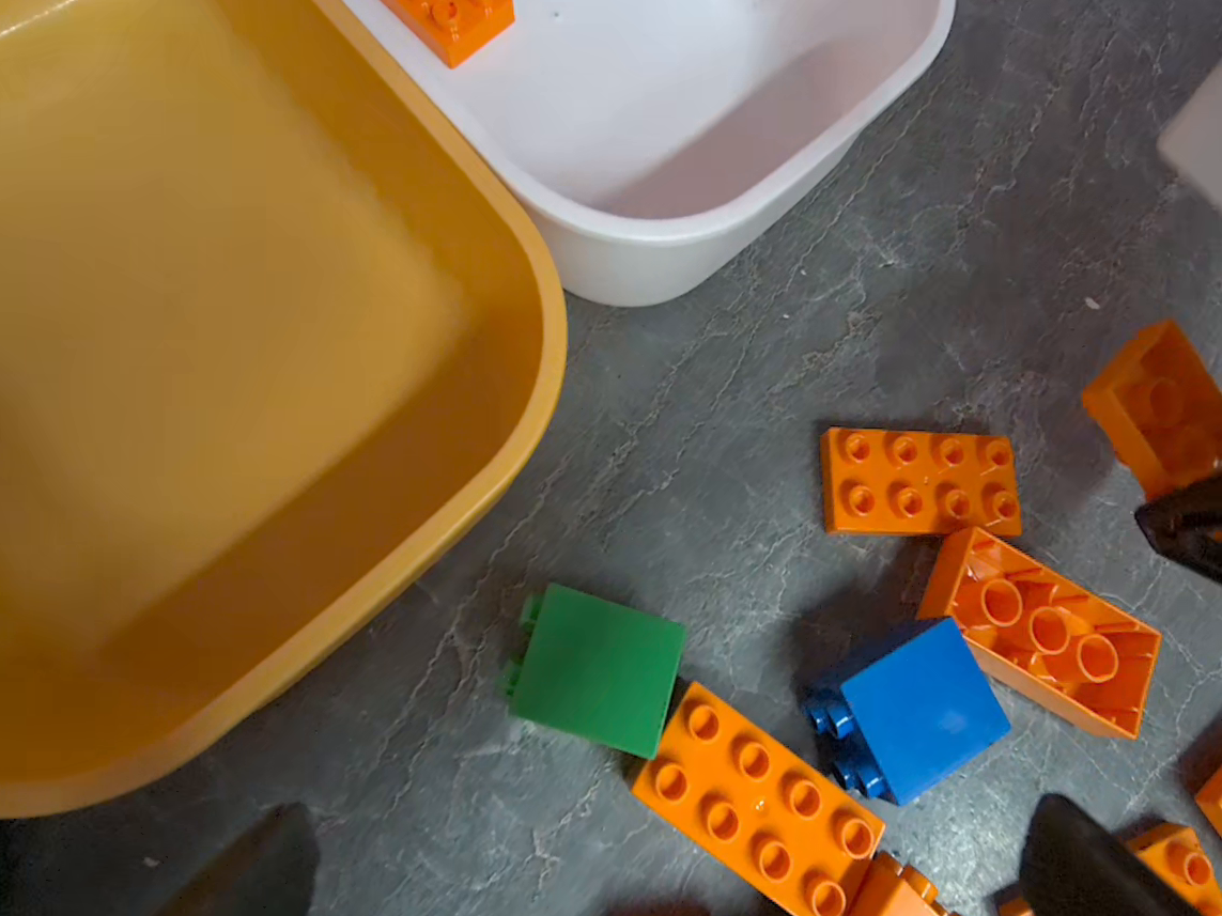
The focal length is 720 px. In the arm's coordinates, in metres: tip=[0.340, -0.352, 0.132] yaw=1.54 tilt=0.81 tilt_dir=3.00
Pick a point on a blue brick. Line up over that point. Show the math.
Blue brick: at (901, 708)
Going straight down, the gripper lands at: (612, 766)
Gap right in the picture ≈ 0.075 m
Gap up in the picture ≈ 0.014 m
Picture right, in the arm's axes = (cos(yaw), sin(yaw)) = (cos(1.54), sin(1.54)) = (0.031, 1.000)
Picture up, in the arm's axes = (-sin(yaw), cos(yaw)) = (-1.000, 0.031)
Move = gap right * picture right + gap up * picture up = 0.075 * (0.031, 1.000) + 0.014 * (-1.000, 0.031) = (-0.012, 0.075) m
Target = tip + move = (0.340, -0.352) + (-0.012, 0.075) = (0.328, -0.277) m
Length of the move = sqrt((-0.012)^2 + 0.075^2) = 0.076 m
Already lined up (within 0.02 m)? 0.076 >= 0.02, so no
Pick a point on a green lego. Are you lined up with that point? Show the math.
Green lego: at (594, 677)
Going straight down, the gripper lands at: (612, 766)
Gap right in the picture ≈ -0.007 m
Gap up in the picture ≈ 0.022 m
Picture right, in the arm's axes = (cos(yaw), sin(yaw)) = (cos(1.54), sin(1.54)) = (0.031, 1.000)
Picture up, in the arm's axes = (-sin(yaw), cos(yaw)) = (-1.000, 0.031)
Move = gap right * picture right + gap up * picture up = -0.007 * (0.031, 1.000) + 0.022 * (-1.000, 0.031) = (-0.022, -0.006) m
Target = tip + move = (0.340, -0.352) + (-0.022, -0.006) = (0.318, -0.358) m
Length of the move = sqrt((-0.022)^2 + (-0.006)^2) = 0.023 m
Lined up (within 0.02 m)? 0.023 >= 0.02, so no
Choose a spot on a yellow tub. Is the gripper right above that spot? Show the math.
Yellow tub: at (110, 297)
Going straight down, the gripper lands at: (612, 766)
Gap right in the picture ≈ -0.157 m
Gap up in the picture ≈ 0.126 m
Picture right, in the arm's axes = (cos(yaw), sin(yaw)) = (cos(1.54), sin(1.54)) = (0.031, 1.000)
Picture up, in the arm's axes = (-sin(yaw), cos(yaw)) = (-1.000, 0.031)
Move = gap right * picture right + gap up * picture up = -0.157 * (0.031, 1.000) + 0.126 * (-1.000, 0.031) = (-0.131, -0.153) m
Target = tip + move = (0.340, -0.352) + (-0.131, -0.153) = (0.209, -0.505) m
Length of the move = sqrt((-0.131)^2 + (-0.153)^2) = 0.201 m
Lined up (within 0.02 m)? 0.201 >= 0.02, so no
